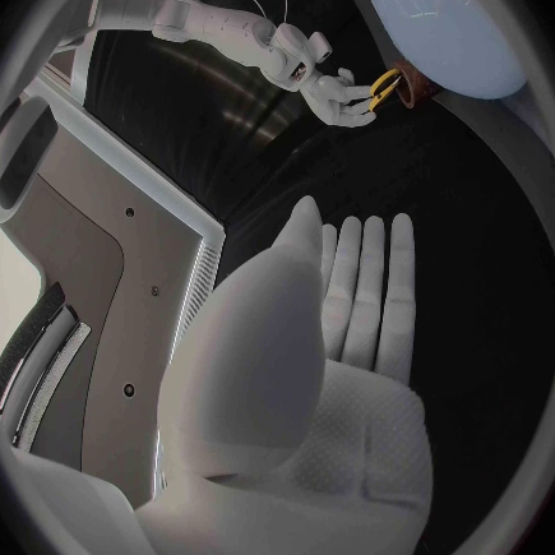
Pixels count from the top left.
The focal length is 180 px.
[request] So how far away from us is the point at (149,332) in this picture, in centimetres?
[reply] 109.1
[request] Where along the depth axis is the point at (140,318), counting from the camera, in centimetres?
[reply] 106.3
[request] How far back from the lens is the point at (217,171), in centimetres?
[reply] 131.9
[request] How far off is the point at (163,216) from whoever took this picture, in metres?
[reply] 1.319
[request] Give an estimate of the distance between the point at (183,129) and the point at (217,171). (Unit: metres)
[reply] 0.424
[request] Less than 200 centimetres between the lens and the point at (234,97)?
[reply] Yes
